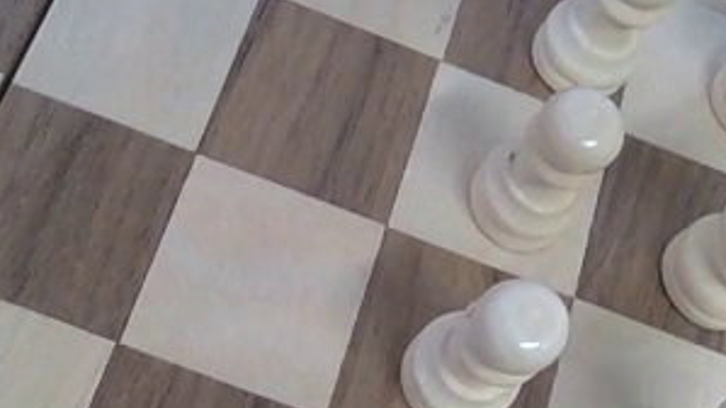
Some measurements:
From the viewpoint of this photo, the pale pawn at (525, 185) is 13.1 centimetres away.
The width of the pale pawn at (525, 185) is 1.2 centimetres.
